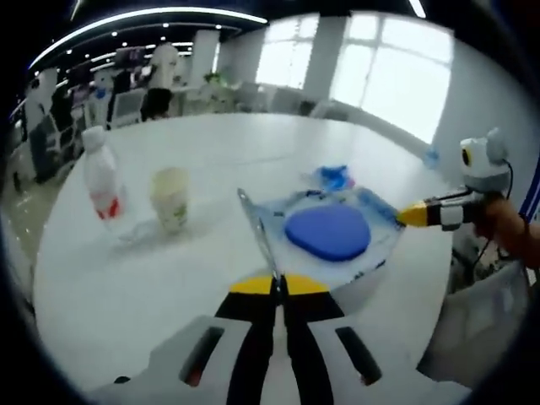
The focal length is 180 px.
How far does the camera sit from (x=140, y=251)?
7.79 inches

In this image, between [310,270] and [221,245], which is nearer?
[310,270]

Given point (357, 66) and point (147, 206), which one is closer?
point (147, 206)

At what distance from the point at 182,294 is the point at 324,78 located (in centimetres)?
315.1

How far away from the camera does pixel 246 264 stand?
23.1 cm

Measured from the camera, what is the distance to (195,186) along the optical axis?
0.345 m

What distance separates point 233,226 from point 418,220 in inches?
10.61

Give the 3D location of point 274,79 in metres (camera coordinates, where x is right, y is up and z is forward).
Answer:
(-0.042, 2.584, 3.299)

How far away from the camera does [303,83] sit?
275.4 centimetres

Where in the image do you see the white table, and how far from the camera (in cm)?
(170,287), 17.4 cm

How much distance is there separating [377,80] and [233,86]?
7.734 ft

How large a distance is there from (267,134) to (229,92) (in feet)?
8.532

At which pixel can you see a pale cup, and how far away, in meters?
[171, 199], 0.204 meters

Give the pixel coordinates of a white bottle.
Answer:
(101, 181)

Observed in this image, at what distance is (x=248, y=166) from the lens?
451mm

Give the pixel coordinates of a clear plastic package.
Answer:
[371, 245]

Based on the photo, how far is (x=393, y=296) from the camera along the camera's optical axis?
21.2 cm

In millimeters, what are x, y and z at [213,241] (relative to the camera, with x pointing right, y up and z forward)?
(-93, -64, 249)

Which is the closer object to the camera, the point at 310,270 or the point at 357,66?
the point at 310,270

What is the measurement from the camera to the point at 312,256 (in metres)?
0.148

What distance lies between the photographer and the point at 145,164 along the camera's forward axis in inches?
14.78
